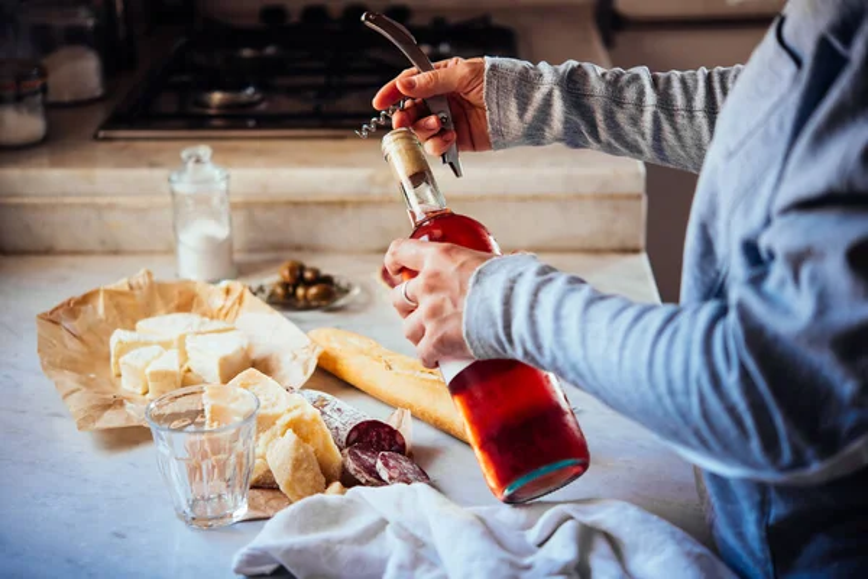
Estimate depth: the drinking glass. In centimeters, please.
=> 115 cm
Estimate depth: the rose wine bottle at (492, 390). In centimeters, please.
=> 110 cm
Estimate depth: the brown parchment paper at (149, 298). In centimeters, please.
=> 147 cm
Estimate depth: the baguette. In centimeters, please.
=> 132 cm
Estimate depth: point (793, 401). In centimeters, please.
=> 93 cm
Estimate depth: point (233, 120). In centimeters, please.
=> 179 cm
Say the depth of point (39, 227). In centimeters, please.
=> 166 cm
